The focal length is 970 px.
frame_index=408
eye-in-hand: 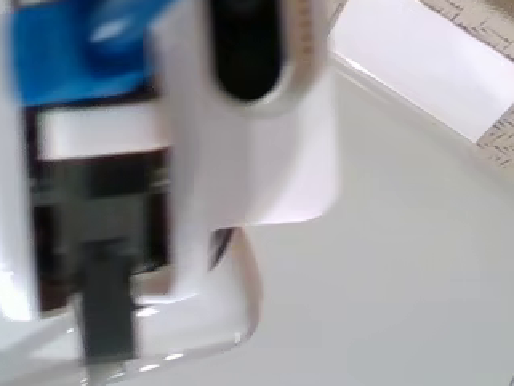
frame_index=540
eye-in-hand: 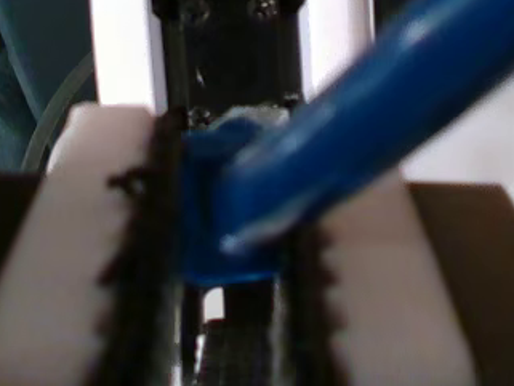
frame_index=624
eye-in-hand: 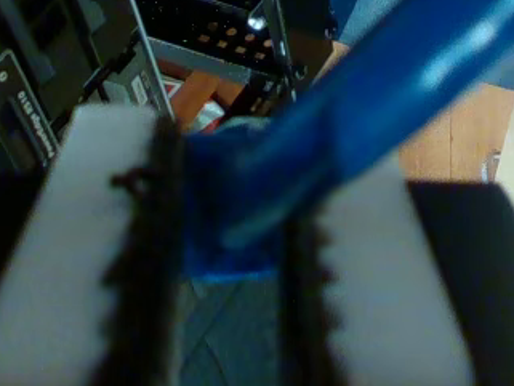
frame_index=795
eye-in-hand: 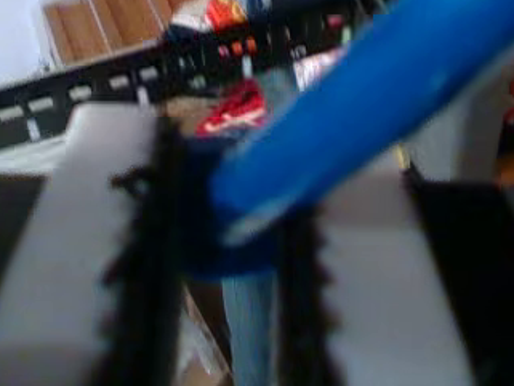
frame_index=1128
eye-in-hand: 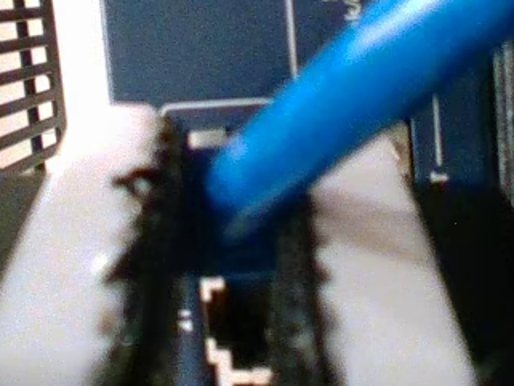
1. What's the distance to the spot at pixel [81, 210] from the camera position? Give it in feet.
0.3ft
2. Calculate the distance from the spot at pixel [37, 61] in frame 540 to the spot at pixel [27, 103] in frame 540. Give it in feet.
0.6ft
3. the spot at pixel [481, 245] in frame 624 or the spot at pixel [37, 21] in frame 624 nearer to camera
The spot at pixel [481, 245] in frame 624
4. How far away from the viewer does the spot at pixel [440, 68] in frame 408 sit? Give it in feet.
4.7ft
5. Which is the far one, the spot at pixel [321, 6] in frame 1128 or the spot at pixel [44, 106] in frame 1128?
The spot at pixel [44, 106] in frame 1128
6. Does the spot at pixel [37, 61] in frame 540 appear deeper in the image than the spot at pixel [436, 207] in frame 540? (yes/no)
Yes
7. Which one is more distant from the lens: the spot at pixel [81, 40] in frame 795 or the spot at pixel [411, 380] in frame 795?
The spot at pixel [81, 40] in frame 795
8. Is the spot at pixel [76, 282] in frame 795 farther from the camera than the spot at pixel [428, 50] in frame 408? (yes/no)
No
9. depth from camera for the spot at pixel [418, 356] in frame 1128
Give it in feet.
0.2ft
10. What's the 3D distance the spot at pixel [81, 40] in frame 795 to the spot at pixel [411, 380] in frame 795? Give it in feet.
12.9ft
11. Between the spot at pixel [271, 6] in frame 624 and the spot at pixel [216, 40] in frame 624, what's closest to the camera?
The spot at pixel [271, 6] in frame 624
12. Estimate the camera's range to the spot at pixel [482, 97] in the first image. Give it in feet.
4.7ft
